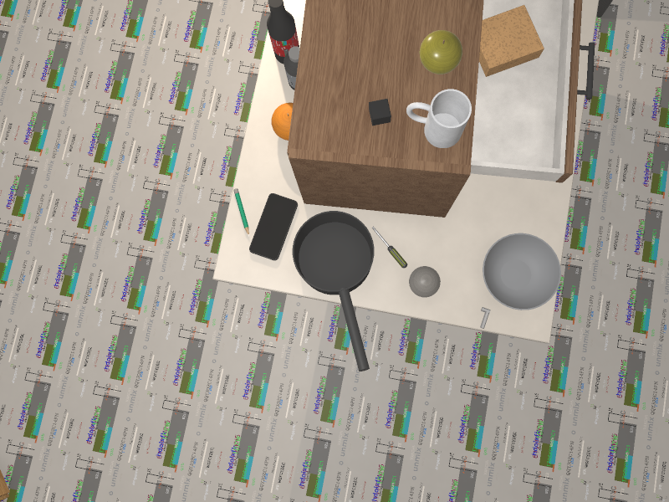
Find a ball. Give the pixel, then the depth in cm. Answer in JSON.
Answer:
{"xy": [424, 281], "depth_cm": 142.7}

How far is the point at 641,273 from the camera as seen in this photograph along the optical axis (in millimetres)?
2082

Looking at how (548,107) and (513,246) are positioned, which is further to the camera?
(513,246)

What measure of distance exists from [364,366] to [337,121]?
48.1 cm

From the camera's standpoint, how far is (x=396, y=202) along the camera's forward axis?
1.43m

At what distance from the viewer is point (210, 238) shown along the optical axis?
214.6 centimetres

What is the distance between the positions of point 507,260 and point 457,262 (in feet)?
0.35

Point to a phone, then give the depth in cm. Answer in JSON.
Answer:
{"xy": [273, 227], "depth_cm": 151.6}

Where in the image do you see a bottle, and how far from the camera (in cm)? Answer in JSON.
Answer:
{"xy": [281, 29], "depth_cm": 143.3}

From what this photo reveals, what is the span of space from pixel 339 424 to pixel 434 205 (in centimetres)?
89.7

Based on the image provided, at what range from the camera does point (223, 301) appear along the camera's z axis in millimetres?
2113

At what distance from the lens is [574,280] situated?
2085mm

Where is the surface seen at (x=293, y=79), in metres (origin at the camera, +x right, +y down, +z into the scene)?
(-0.090, -0.378, 1.511)

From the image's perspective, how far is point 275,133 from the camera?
5.000ft

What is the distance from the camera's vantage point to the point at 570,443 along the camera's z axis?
6.590 ft

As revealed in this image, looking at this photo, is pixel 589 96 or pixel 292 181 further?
pixel 292 181

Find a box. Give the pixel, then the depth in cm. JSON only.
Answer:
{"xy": [508, 41], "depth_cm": 125.1}

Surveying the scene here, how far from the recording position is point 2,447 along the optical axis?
2.06m

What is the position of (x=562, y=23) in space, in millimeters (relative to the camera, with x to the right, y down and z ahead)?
(428, -428, 1284)

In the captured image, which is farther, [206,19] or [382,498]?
[206,19]

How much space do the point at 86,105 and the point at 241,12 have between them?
1.937ft
